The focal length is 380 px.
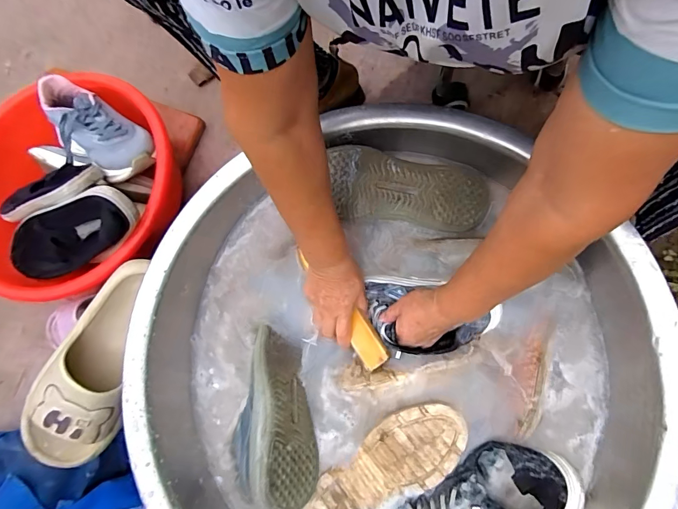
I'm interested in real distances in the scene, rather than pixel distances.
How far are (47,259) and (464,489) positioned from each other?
27.17 inches

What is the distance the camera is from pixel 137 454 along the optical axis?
1.576 ft

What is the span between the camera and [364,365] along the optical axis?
0.530 m

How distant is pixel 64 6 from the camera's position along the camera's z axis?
2.976ft

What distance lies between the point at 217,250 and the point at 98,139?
0.255 meters

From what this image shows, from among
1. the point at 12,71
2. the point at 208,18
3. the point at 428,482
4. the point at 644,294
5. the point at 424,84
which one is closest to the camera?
the point at 208,18

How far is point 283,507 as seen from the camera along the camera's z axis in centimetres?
46.4

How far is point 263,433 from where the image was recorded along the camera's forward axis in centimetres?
48.6

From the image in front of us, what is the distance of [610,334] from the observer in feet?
1.522

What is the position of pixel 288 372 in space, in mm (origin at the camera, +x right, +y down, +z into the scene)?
(-69, 164, 540)

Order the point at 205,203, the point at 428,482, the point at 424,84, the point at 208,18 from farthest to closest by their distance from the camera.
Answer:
the point at 424,84 > the point at 205,203 > the point at 428,482 > the point at 208,18

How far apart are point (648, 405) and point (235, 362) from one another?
0.514 meters

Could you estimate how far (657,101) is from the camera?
0.637 ft

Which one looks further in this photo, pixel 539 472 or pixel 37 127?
pixel 37 127

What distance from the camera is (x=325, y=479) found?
506 mm

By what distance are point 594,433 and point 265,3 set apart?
57.1 cm

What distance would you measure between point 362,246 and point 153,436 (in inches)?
14.37

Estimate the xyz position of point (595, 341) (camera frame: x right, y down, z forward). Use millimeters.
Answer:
(334, 112, 481)

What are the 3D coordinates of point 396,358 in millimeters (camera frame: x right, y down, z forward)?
(79, 141, 518)

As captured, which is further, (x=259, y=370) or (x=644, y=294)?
(x=259, y=370)

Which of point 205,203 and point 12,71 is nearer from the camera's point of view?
point 205,203

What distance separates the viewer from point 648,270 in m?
0.412

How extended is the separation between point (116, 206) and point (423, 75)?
53.6cm
